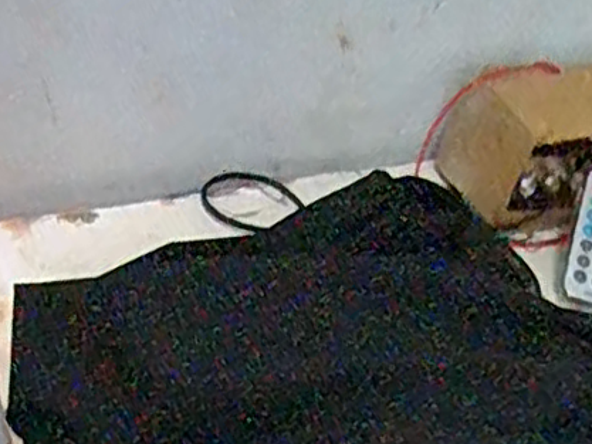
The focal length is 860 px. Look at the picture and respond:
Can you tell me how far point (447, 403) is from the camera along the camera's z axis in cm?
37.0

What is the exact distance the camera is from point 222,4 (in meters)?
0.464

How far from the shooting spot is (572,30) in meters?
0.587

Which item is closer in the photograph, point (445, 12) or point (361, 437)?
point (361, 437)

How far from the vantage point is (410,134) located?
0.584 meters

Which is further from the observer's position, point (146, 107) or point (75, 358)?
point (146, 107)

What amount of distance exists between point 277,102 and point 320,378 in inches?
7.79

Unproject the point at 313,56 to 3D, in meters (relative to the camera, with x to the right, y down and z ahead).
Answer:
(0.010, -0.095, 0.503)

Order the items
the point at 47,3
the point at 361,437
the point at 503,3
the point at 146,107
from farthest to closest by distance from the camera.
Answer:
the point at 503,3, the point at 146,107, the point at 47,3, the point at 361,437

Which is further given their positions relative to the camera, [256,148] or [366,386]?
[256,148]

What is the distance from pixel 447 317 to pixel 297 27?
0.191 m

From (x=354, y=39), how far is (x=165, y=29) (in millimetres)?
114

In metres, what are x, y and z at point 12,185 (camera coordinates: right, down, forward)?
(-0.160, -0.021, 0.481)

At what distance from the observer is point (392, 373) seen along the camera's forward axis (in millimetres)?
377

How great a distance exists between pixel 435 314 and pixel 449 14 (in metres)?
0.221

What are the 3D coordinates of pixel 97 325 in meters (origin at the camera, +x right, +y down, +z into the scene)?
(-0.086, 0.045, 0.370)

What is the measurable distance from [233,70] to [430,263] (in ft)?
0.540

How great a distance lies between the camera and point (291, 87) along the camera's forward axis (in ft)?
1.675

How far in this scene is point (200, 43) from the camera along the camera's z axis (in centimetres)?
47.5

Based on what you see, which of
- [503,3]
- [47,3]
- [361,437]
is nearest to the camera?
[361,437]

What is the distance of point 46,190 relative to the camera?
1.608 ft

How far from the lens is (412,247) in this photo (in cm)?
41.7

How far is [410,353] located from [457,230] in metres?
0.082
